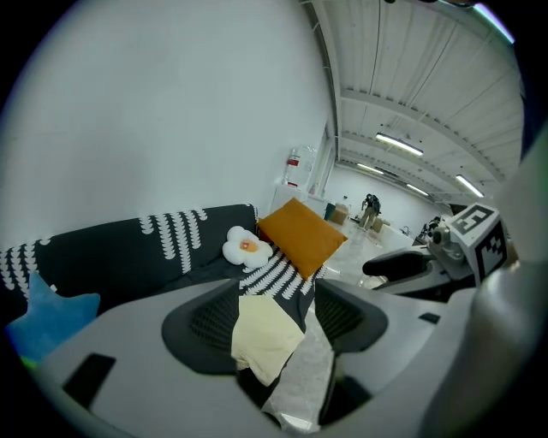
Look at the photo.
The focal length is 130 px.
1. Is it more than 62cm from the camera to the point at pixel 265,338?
No.
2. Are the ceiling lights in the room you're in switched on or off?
Switched on
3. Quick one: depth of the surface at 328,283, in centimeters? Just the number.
8.1
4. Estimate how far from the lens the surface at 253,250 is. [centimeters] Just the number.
77.4
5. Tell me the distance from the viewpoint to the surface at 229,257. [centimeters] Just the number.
67.9
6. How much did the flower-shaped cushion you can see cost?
I can't tell what the flower-shaped cushion cost from a photo.
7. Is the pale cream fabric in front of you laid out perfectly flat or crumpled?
Crumpled
